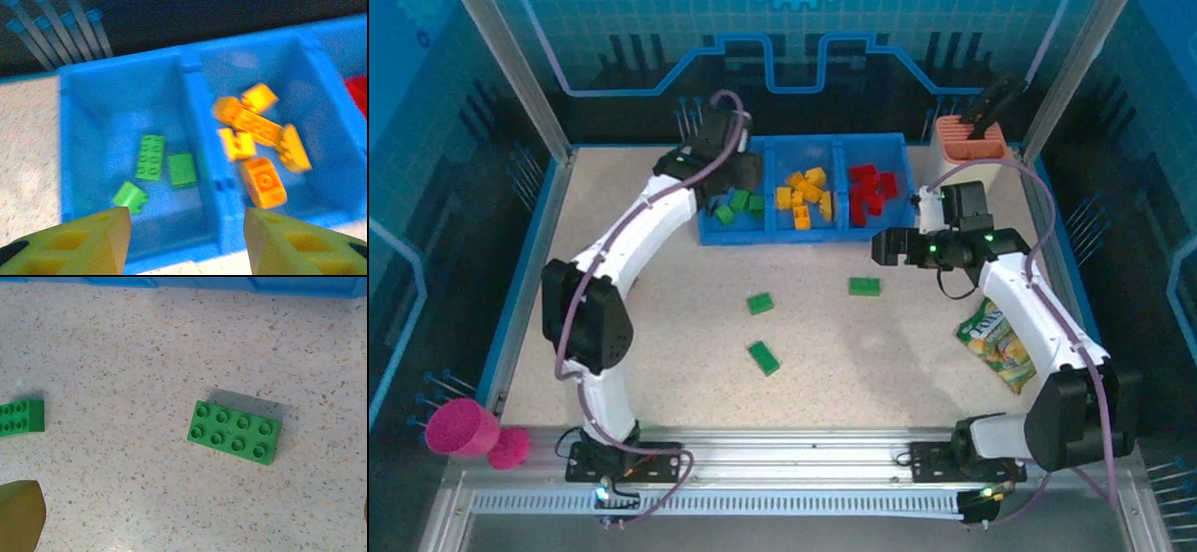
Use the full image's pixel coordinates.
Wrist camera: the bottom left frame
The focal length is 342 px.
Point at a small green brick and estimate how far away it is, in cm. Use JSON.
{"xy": [17, 418], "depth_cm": 32.4}
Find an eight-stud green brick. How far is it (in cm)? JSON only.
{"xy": [233, 432], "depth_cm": 24.5}
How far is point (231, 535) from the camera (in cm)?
25.2
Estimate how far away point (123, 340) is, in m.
0.317
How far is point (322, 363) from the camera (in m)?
0.249
